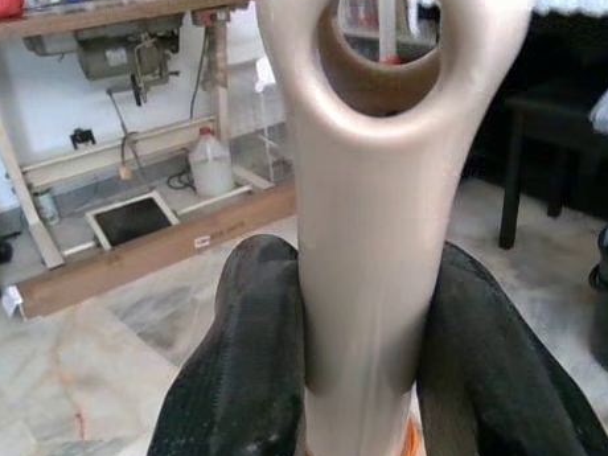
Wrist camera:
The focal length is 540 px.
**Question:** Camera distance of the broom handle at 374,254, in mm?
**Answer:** 70 millimeters

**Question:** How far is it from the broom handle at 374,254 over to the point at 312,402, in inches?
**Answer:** 1.5 inches

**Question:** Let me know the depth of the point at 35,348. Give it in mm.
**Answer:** 1305 millimeters

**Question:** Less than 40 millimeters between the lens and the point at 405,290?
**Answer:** nope

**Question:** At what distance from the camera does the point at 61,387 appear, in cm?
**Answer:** 118.2 centimeters

